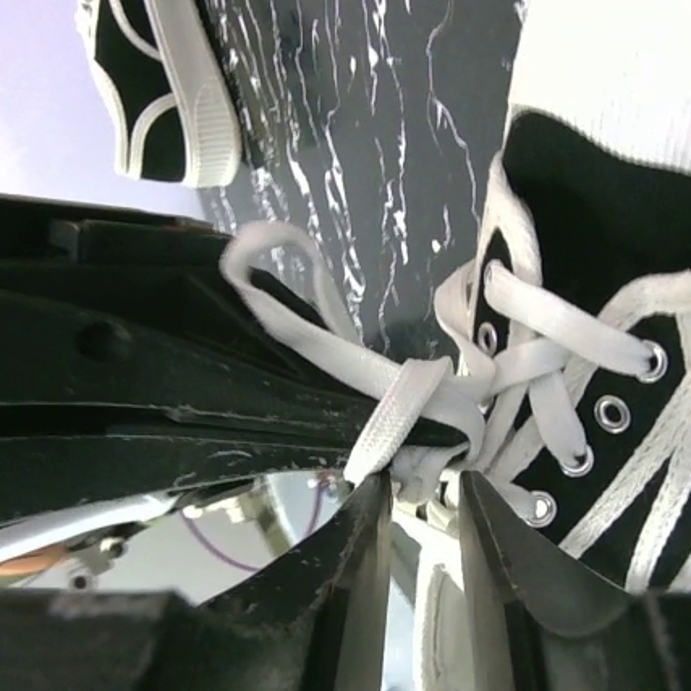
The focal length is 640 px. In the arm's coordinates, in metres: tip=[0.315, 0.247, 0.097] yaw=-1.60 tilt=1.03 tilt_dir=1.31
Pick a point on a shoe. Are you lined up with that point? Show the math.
Shoe: at (151, 57)
Spot straight below the gripper: (421, 478)
Error right in the picture: about -0.404 m
Error up in the picture: about 0.024 m
Picture right, in the arm's axes = (cos(yaw), sin(yaw)) = (cos(-1.60), sin(-1.60)) = (-0.029, -1.000)
Picture up, in the arm's axes = (-sin(yaw), cos(yaw)) = (1.000, -0.029)
Move = error right * picture right + error up * picture up = -0.404 * (-0.029, -1.000) + 0.024 * (1.000, -0.029) = (0.036, 0.403) m
Target = tip + move = (0.315, 0.247) + (0.036, 0.403) = (0.351, 0.650) m
Length of the move = sqrt(0.036^2 + 0.403^2) = 0.405 m
Lined up (within 0.02 m)? 0.405 >= 0.02, so no
